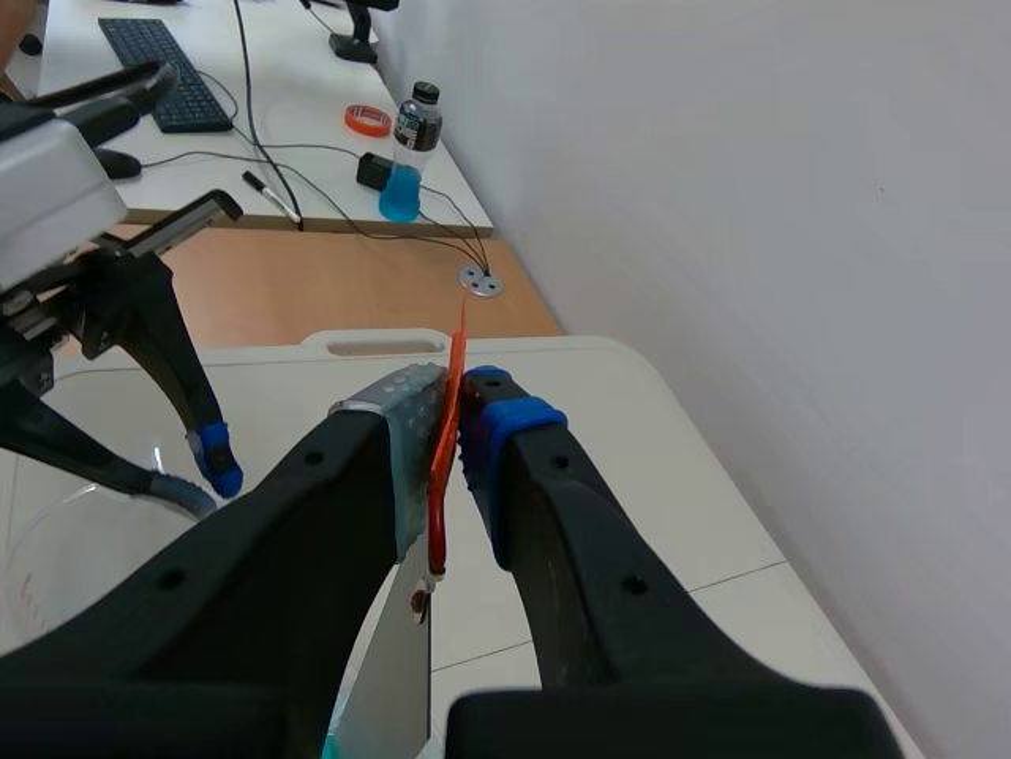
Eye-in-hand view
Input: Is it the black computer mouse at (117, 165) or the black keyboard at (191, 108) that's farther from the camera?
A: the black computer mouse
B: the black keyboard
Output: B
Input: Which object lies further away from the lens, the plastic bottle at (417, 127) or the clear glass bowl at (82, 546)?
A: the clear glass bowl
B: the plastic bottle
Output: B
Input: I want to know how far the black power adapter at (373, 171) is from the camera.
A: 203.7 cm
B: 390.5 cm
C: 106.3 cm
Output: C
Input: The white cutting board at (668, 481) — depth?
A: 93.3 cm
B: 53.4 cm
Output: B
